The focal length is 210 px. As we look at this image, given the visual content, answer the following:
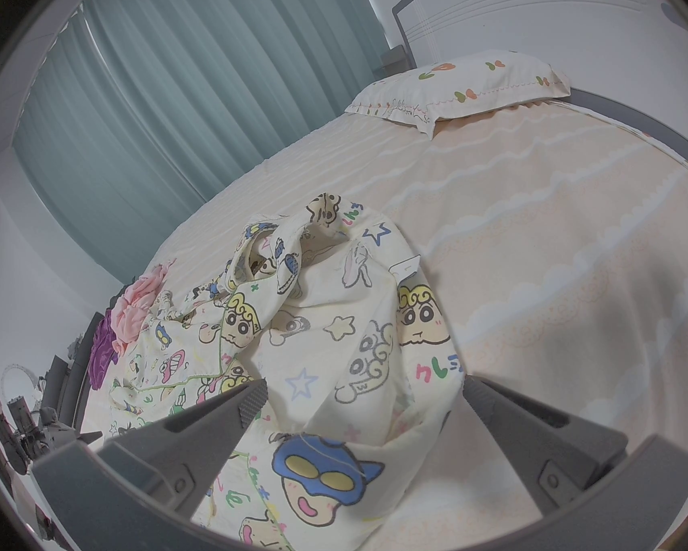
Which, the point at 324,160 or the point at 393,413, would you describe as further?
the point at 324,160

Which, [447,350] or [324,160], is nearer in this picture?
[447,350]

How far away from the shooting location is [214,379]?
16.2 centimetres

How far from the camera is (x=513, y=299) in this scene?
0.101 meters

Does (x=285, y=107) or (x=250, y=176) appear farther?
(x=285, y=107)

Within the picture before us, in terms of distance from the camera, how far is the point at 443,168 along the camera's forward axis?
0.216m

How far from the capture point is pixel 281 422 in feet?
0.388

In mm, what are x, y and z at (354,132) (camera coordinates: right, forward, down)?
(23, 510, -393)

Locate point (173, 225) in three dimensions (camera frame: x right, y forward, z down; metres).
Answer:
(-1.480, 1.499, -0.432)

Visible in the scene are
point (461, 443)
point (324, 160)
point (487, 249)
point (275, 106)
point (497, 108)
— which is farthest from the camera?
point (275, 106)

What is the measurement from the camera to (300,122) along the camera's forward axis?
46.61 inches

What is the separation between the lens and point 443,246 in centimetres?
15.0

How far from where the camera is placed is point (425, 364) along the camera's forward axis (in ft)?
0.320

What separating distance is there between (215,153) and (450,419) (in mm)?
1746

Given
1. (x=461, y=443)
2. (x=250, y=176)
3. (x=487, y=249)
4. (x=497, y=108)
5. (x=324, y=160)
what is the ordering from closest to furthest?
1. (x=461, y=443)
2. (x=487, y=249)
3. (x=497, y=108)
4. (x=324, y=160)
5. (x=250, y=176)

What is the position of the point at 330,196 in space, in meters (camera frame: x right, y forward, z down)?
(-0.012, 0.181, -0.070)

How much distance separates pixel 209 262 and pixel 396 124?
19.71 inches

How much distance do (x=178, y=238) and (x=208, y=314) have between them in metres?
0.949

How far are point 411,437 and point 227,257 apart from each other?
37.4 centimetres

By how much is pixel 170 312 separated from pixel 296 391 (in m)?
0.293

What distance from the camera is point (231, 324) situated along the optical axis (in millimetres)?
159

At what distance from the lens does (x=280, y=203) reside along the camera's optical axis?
38.2 centimetres

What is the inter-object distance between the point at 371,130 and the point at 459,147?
299mm
